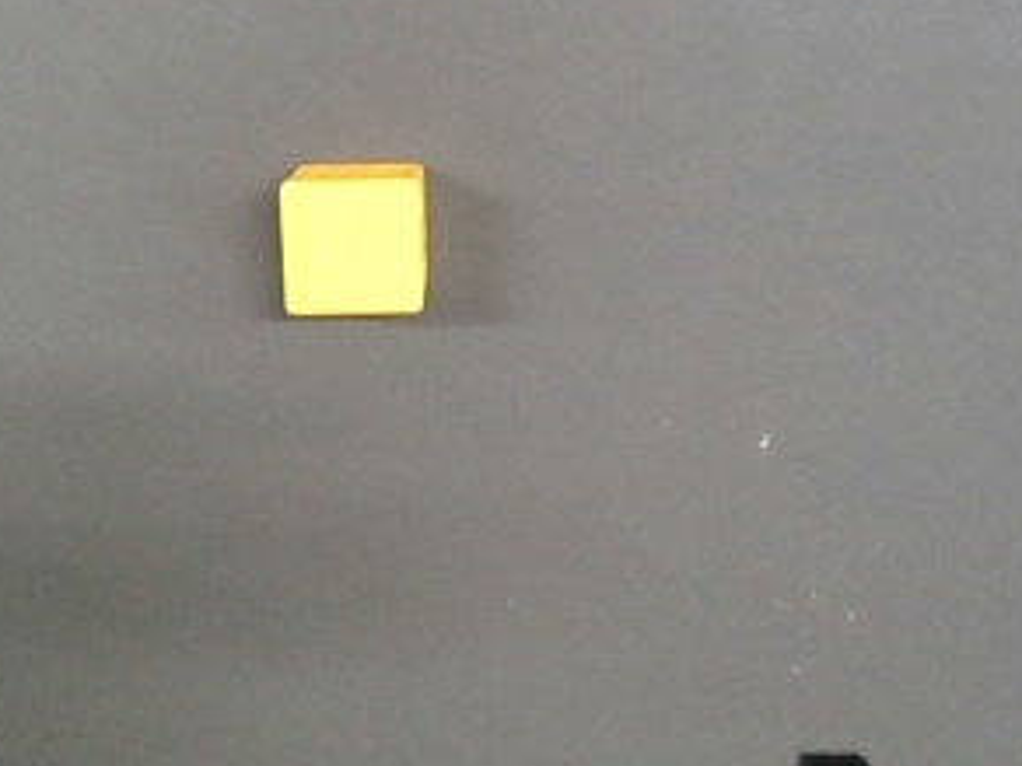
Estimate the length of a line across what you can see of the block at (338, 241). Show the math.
True span: about 5.6 cm
Edge pixels: (278, 241), (432, 241)
Span in the image = 432 - 278 = 154 px
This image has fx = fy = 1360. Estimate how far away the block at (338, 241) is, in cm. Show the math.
Depth = focal length * true span / span in the image = 1360 * 5.6 / 154 = 49.5 cm
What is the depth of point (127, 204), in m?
0.541
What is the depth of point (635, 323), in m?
0.550
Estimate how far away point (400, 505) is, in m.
0.567
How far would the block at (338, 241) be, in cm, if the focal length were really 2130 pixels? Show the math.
Depth = focal length * true span / span in the image = 2130 * 5.6 / 154 = 77.5 cm
